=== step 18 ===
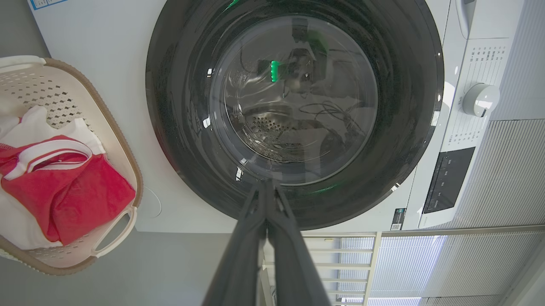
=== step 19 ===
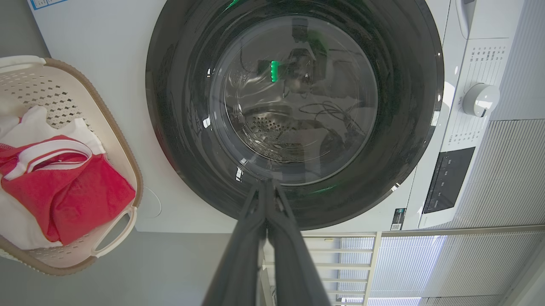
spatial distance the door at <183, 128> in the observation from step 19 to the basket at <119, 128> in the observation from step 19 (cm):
15.6
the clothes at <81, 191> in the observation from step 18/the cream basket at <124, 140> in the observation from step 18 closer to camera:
clothes
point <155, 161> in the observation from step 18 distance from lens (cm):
42.3
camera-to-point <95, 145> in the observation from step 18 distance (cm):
36.4
